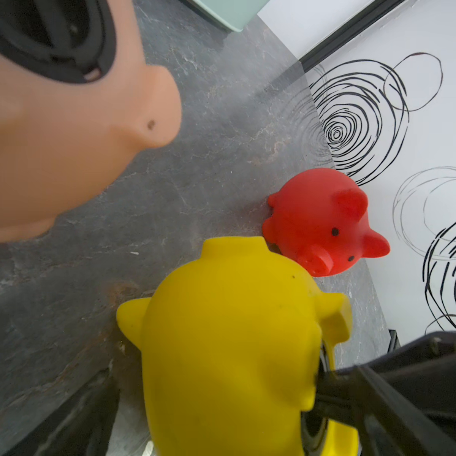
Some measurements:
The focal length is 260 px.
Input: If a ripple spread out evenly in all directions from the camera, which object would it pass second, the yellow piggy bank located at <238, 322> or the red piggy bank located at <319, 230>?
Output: The red piggy bank.
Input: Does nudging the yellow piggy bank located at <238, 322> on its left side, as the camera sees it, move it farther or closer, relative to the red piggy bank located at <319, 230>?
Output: Closer.
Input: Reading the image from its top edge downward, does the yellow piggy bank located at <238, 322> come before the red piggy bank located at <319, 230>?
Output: No.
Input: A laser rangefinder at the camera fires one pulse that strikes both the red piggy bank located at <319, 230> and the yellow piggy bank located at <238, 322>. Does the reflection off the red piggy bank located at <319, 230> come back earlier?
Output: No.
